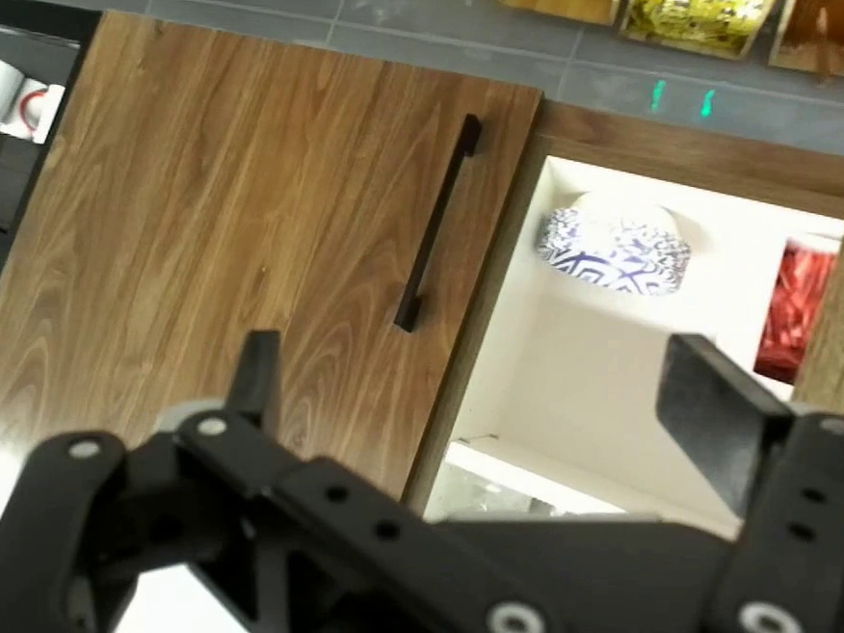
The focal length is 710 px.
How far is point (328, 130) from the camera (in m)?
0.78
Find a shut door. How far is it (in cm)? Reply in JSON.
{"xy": [254, 190], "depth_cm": 79.5}
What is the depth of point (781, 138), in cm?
90.1
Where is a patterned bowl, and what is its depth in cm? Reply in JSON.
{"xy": [614, 248], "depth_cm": 67.5}
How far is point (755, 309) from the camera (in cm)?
67.0
